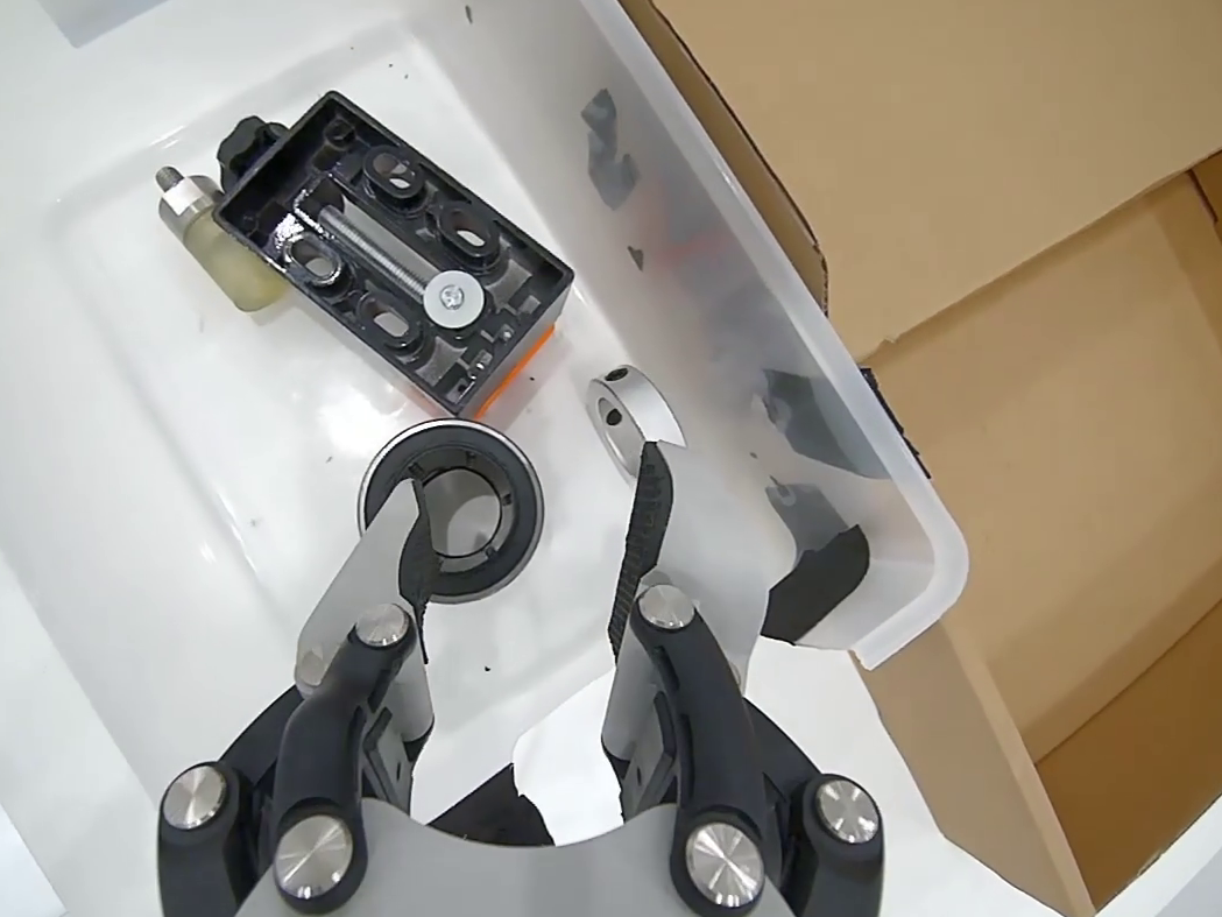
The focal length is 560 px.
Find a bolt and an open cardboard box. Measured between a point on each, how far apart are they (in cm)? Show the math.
Bolt: pixel (213, 233), depth: about 19.7 cm
Open cardboard box: pixel (994, 170), depth: about 18.0 cm
Gap across the image: about 28.3 cm
Depth gap = 19.7 - 18.0 = 1.7 cm
Distance = sqrt(gap across the image^2 + depth gap^2) = sqrt(28.3^2 + 1.7^2) = 28.4 cm
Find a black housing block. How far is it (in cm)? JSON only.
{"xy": [396, 280], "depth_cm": 18.4}
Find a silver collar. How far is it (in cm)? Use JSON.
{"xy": [631, 414], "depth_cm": 18.1}
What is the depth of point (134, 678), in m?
0.21
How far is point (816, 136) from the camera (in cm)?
17.6
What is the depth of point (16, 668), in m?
0.21
